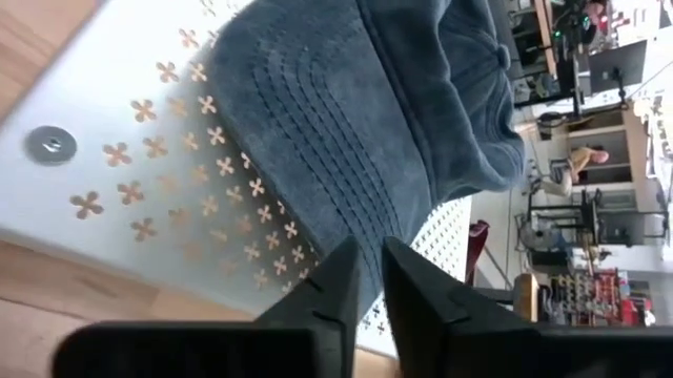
### Work out whether pixel column 28, row 184 or pixel column 386, row 337 is the more distant one.
pixel column 386, row 337

### Camera distance of pixel column 588, row 44 (cm)? Just the number.
318

### What distance separates pixel column 260, row 272 from the camera (cm)? Just the number.
14

### From the camera, how far is pixel column 435, row 193 (cm)? Just the number.
17

### Could you check if pixel column 216, row 143 is closer to the camera than 8 cm? Answer yes or no.
no

### Distance of pixel column 430, row 179 from the lens (cm)? Just the number.
16

### How far is pixel column 216, row 143 away from pixel column 386, row 337 (cm)? Just the number.
15

